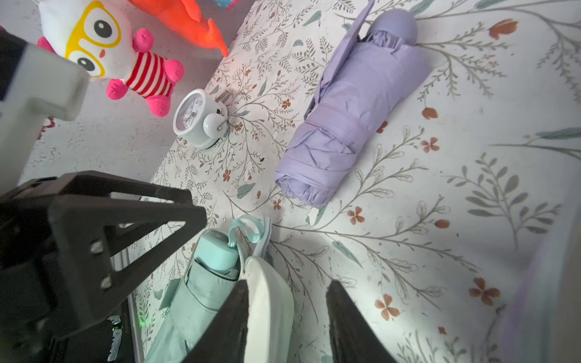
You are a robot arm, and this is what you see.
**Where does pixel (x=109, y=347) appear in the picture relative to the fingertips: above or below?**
Below.

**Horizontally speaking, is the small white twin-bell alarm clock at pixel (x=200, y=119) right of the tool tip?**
No

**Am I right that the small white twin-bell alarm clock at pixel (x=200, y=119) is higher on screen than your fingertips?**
Yes.

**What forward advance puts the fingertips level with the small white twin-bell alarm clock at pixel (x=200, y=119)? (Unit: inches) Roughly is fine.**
10 inches forward.

